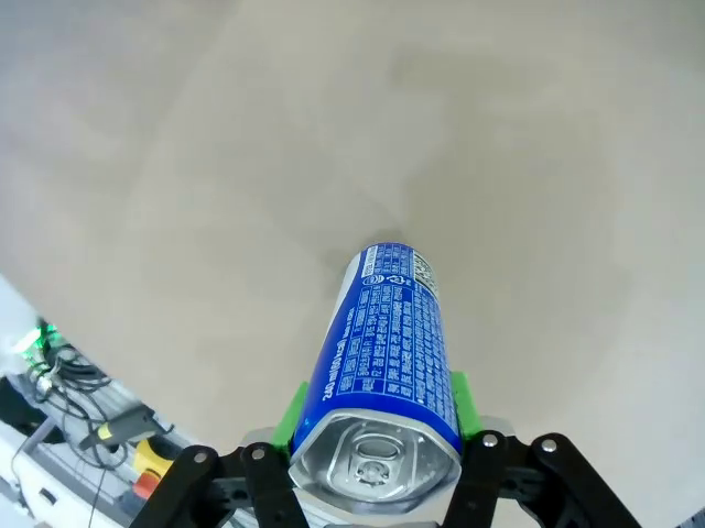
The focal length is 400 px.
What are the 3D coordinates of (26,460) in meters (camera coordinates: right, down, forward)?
(-0.682, 0.398, 0.600)

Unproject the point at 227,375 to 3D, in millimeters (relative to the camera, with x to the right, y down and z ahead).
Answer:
(-88, 75, 290)

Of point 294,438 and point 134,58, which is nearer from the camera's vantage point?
point 294,438

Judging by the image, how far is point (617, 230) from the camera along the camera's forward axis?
0.174 meters

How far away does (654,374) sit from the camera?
0.204m

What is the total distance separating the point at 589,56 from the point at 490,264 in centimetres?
11.9

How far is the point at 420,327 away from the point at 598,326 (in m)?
0.143

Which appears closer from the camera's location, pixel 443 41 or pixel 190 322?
pixel 443 41

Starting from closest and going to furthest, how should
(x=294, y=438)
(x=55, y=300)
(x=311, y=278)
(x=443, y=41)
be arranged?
(x=294, y=438) → (x=443, y=41) → (x=311, y=278) → (x=55, y=300)

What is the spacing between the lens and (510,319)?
0.698 ft

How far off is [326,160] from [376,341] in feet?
0.369

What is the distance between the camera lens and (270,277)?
23.8 cm

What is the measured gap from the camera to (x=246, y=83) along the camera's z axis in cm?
18.7

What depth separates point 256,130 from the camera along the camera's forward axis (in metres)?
0.198

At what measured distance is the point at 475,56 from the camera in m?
0.156

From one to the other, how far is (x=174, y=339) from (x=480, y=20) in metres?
0.288

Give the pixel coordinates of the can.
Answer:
(386,352)

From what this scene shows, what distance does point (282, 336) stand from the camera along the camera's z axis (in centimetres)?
25.6
